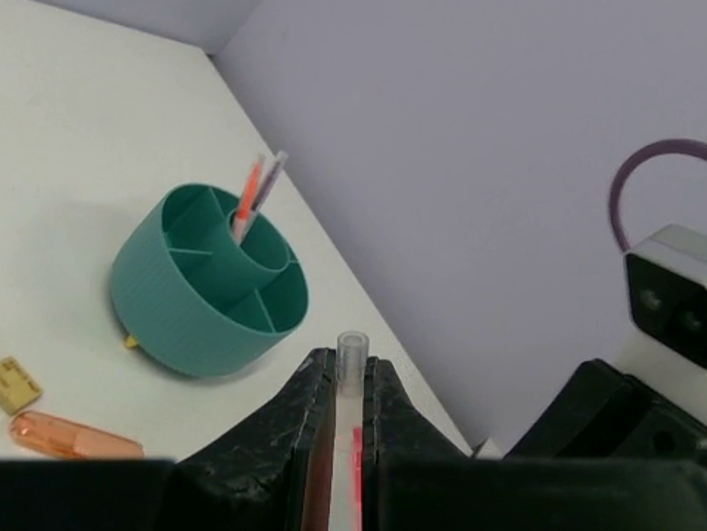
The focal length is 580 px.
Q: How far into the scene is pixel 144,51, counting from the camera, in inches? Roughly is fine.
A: I'd estimate 30 inches.
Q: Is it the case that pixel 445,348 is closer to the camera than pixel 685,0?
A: No
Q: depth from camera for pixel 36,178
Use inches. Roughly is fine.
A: 19 inches.
